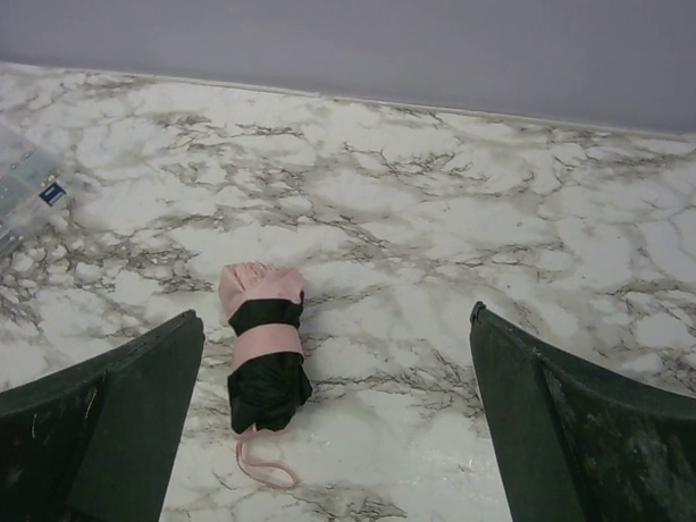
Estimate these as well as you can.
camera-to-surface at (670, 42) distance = 48 cm
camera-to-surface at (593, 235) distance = 51 cm
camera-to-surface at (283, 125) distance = 64 cm
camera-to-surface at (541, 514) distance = 10 cm
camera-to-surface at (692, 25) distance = 46 cm
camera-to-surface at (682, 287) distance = 47 cm
